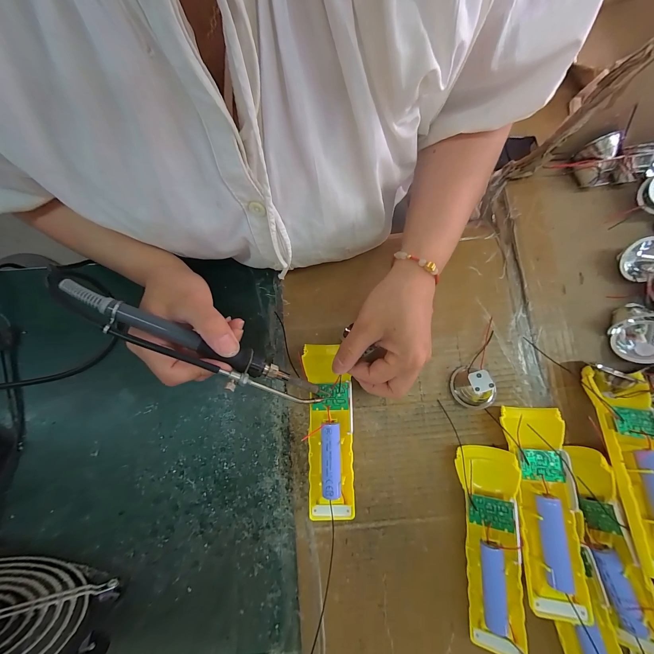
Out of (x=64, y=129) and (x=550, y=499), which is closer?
(x=64, y=129)

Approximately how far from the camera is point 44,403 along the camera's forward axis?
0.912 ft

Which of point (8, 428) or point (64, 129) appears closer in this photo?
point (64, 129)

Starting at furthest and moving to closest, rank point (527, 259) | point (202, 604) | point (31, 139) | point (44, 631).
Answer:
point (527, 259), point (202, 604), point (44, 631), point (31, 139)

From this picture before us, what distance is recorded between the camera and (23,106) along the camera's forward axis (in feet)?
0.481

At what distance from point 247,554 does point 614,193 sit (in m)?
0.532

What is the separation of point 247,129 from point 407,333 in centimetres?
17.4

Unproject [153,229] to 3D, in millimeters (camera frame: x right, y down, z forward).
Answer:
(-138, -78, 220)

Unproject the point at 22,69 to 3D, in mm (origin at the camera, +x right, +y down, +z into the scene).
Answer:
(-150, -127, 136)

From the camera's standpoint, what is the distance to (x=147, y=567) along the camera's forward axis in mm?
249

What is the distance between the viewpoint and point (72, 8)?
4.88 inches

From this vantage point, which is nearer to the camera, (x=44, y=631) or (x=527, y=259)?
(x=44, y=631)

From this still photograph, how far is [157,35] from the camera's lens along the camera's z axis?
13.4 cm

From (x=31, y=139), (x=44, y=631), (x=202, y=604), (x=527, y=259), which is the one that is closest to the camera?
(x=31, y=139)

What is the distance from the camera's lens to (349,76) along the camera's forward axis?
5.89 inches

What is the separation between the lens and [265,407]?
0.290m

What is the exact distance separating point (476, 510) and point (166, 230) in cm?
35.5

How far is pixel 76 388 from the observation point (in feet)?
0.938

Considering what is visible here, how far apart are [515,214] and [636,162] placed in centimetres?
11.6

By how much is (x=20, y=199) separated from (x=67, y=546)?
0.978 feet

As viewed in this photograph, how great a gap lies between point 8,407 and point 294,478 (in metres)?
0.288

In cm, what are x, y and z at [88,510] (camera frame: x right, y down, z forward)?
(-22.2, 17.1, 25.7)

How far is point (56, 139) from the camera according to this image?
162 millimetres
